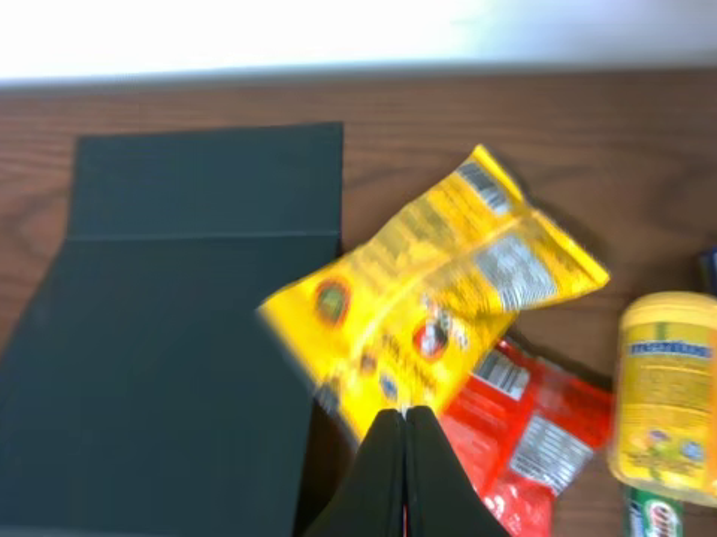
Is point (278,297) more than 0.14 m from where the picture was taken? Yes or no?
Yes.

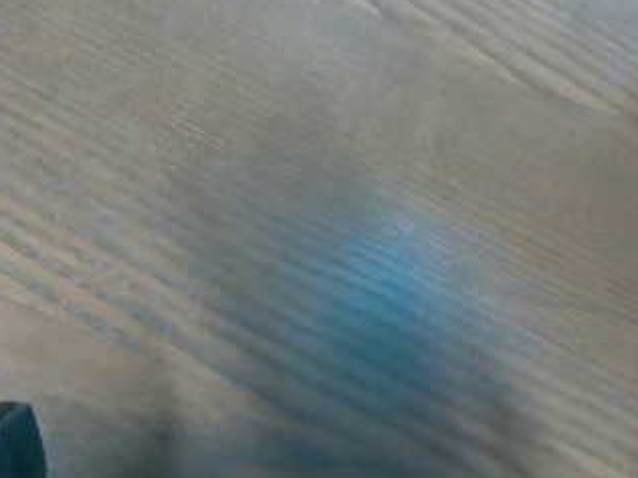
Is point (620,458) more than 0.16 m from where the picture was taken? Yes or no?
Yes.

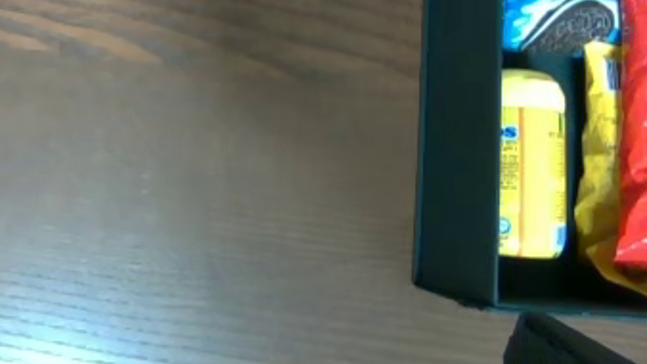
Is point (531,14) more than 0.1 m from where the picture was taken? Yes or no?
Yes.

